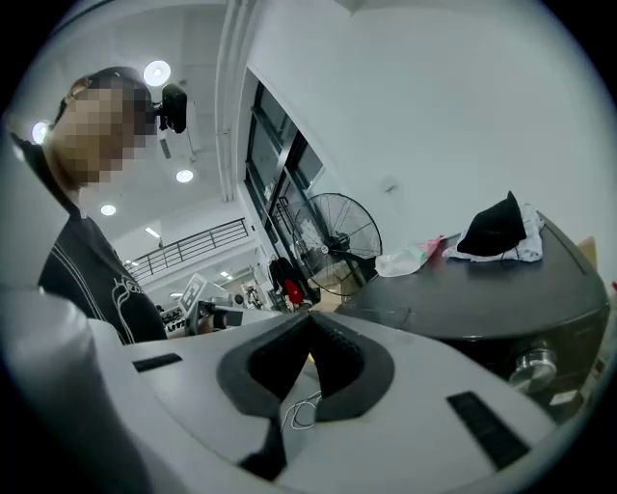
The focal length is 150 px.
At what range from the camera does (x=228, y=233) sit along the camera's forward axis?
5.17m

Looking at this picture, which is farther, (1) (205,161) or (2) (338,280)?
(1) (205,161)

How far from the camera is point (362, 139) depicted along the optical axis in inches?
34.23

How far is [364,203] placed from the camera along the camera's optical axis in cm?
108.3

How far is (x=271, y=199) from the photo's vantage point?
126.27 inches

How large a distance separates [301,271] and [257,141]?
359.2cm

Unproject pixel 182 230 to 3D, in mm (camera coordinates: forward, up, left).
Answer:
(4432, 439, 4782)

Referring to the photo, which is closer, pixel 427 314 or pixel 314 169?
pixel 427 314

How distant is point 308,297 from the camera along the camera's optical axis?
3.53m

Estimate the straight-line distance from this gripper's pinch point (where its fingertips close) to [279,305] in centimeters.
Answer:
474.7

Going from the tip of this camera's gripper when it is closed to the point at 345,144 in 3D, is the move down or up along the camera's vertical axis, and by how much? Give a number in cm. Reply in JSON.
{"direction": "up", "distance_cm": 82.0}

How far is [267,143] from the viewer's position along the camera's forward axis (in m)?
2.84

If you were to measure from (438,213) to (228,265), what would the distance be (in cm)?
589.0

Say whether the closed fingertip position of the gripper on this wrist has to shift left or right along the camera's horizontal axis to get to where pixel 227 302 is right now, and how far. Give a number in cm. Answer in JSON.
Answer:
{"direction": "left", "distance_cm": 12.9}

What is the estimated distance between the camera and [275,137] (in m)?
2.55

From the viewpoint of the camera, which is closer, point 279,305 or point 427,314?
point 427,314

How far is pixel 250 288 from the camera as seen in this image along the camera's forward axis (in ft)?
15.76

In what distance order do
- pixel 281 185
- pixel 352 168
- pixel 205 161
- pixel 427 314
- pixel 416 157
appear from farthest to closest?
pixel 205 161
pixel 281 185
pixel 352 168
pixel 416 157
pixel 427 314

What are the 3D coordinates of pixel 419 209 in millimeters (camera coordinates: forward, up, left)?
(746, 193, -667)

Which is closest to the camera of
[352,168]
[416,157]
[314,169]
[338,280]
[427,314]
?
[427,314]

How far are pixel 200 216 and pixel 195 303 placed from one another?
20.877ft

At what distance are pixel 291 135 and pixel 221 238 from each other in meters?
4.71

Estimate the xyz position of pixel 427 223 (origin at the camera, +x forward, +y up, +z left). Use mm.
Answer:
(730, 111, -710)

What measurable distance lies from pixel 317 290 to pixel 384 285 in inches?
124.52

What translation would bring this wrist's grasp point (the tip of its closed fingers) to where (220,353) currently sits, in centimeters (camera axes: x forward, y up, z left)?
(-6.2, 0.8, 2.9)

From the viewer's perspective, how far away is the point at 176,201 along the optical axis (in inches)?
163.69

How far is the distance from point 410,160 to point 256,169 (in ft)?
14.41
